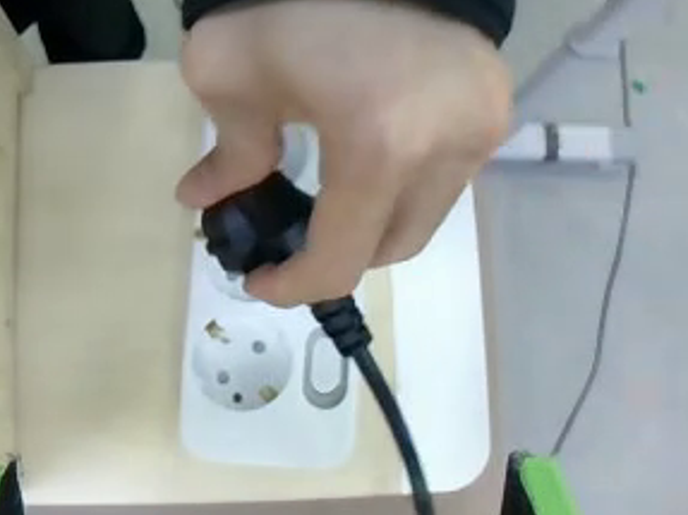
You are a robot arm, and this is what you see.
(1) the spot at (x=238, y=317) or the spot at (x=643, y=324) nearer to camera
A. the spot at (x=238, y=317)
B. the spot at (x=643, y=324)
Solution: A
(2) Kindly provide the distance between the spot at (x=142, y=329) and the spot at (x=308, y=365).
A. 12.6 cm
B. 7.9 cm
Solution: B
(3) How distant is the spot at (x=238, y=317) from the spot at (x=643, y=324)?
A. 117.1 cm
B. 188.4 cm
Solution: A
